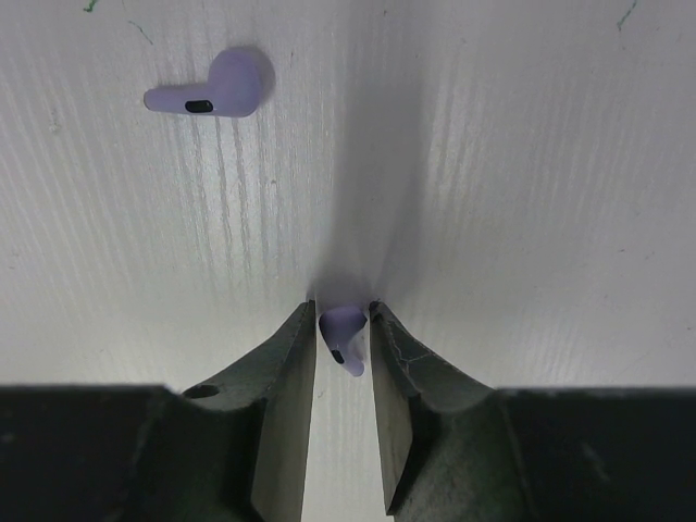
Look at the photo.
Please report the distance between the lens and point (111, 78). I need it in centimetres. 11.6
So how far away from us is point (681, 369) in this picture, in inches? 6.3
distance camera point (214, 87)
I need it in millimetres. 107
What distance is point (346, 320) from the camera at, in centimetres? 14.7
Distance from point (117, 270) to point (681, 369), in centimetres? 21.0
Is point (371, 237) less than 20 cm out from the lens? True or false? true
